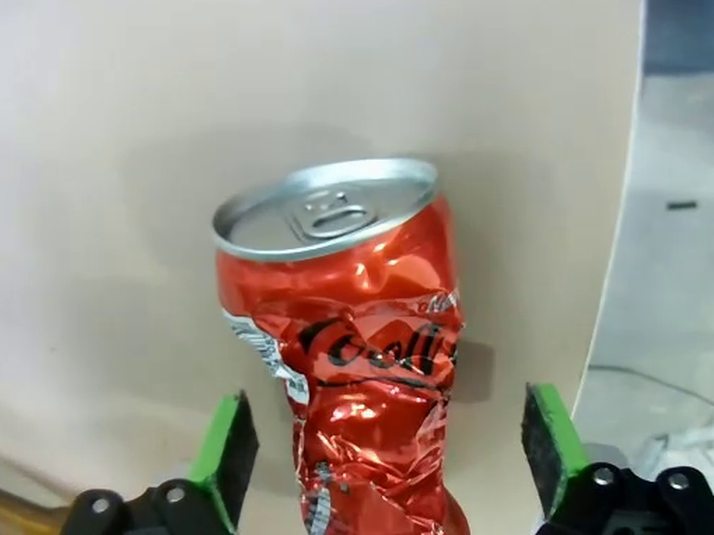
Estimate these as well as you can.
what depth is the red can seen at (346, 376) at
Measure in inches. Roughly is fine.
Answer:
4
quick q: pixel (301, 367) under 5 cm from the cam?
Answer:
No.
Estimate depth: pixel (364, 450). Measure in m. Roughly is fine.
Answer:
0.11
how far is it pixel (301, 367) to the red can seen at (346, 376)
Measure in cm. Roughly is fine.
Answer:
1
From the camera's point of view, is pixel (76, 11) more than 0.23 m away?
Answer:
No.
